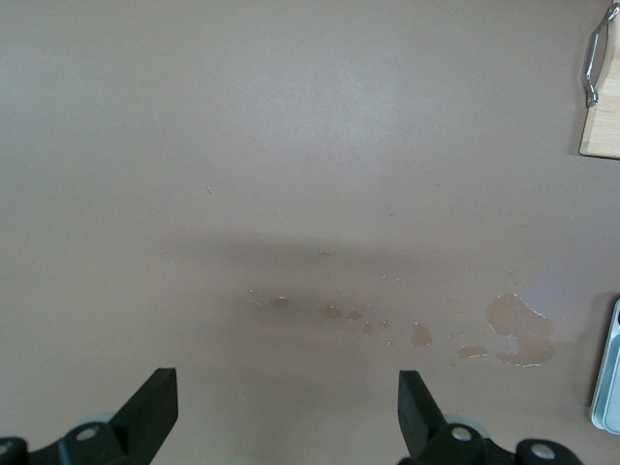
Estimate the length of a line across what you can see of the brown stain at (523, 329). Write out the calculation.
Real span ~ 6.9 cm
Edge pixels: (503, 335), (551, 322)
Apparent span = sqrt((551 - 503)**2 + (335 - 322)**2) = 50 px
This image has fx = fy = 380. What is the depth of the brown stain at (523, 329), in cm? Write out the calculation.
Depth = focal length * real span / apparent span = 380 * 6.9 / 50 = 52.4 cm
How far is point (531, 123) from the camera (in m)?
0.485
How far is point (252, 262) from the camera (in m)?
0.530
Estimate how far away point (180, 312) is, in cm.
54.7
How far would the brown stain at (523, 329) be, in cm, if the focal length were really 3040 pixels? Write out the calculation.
Depth = focal length * real span / apparent span = 3040 * 6.9 / 50 = 419.5 cm
